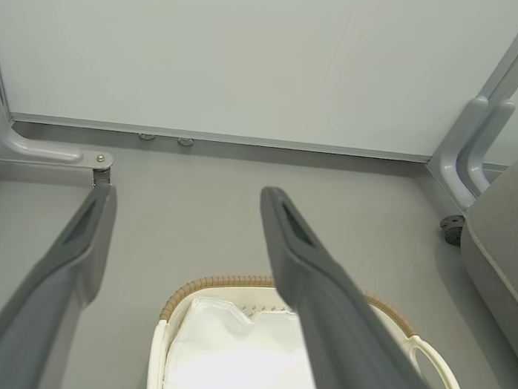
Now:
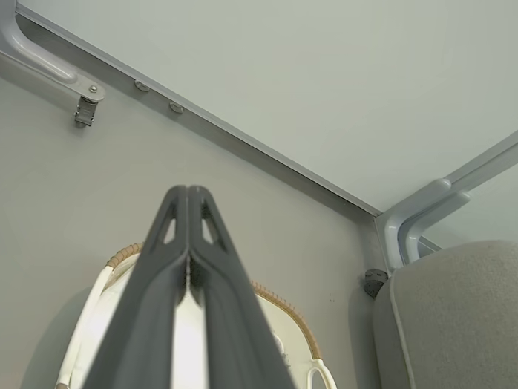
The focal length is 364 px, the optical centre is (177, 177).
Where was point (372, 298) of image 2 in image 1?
[457, 246]
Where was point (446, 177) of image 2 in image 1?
[479, 94]
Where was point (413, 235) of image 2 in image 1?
[475, 166]
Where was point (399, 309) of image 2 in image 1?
[488, 249]
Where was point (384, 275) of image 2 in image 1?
[460, 218]
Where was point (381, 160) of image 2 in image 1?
[402, 106]
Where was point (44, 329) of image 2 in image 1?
out of view
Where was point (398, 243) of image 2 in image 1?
[462, 180]
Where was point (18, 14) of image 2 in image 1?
[15, 121]
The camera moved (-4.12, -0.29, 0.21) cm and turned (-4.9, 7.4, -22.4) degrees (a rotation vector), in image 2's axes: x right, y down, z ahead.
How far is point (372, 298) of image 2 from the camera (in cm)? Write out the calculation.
Match in image 1: (457, 246)
Lens distortion: too large to triangulate
Estimated depth ≈ 79.5 cm
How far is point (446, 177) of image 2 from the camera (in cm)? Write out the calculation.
Match in image 1: (479, 94)
Lens distortion: too large to triangulate
Estimated depth ≈ 76.9 cm
